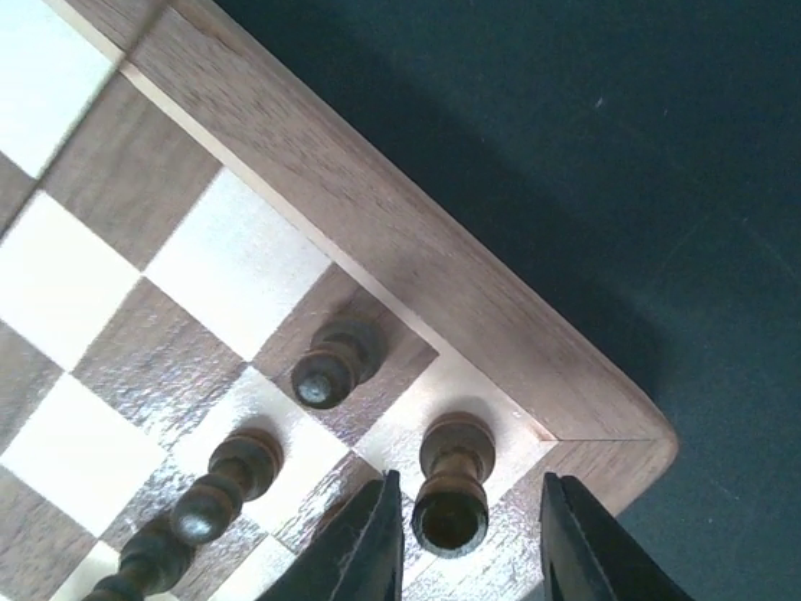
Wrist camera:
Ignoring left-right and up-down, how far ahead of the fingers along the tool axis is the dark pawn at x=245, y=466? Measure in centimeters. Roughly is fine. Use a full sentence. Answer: Moving straight along its axis, the tool tip reaches the level of the dark pawn at x=245, y=466 after 2 cm.
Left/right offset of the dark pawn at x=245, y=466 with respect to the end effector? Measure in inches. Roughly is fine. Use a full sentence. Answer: The lateral offset of the dark pawn at x=245, y=466 from the gripper fingertips is 2 in left.
